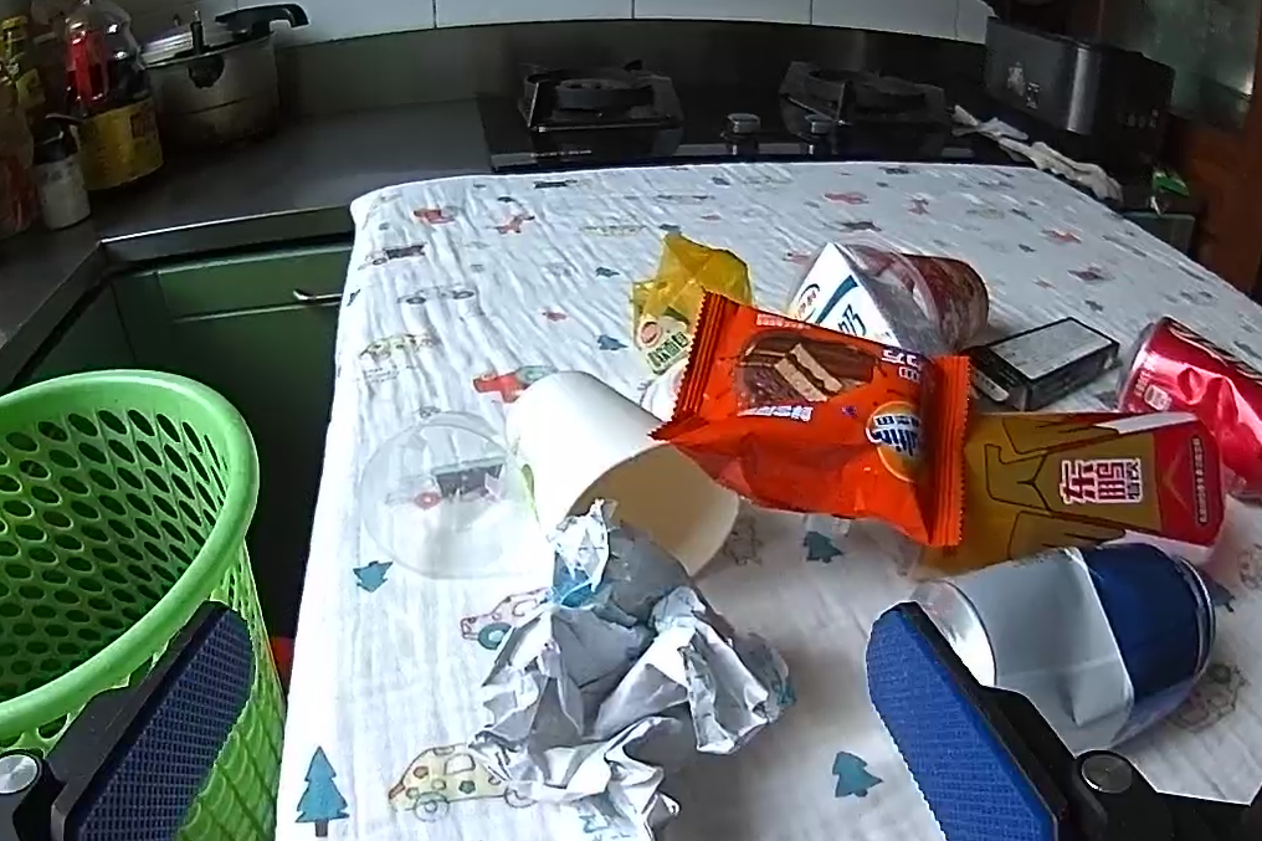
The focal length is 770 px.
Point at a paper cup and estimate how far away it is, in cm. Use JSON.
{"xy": [616, 462], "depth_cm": 24.9}
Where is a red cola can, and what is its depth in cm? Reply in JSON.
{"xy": [1212, 400], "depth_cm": 28.9}
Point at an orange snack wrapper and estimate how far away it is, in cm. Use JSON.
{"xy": [827, 413], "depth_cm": 24.0}
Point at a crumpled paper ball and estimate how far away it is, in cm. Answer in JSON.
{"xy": [616, 686], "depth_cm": 21.4}
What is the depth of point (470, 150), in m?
0.895
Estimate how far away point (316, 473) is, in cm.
90.7
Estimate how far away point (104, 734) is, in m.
0.072
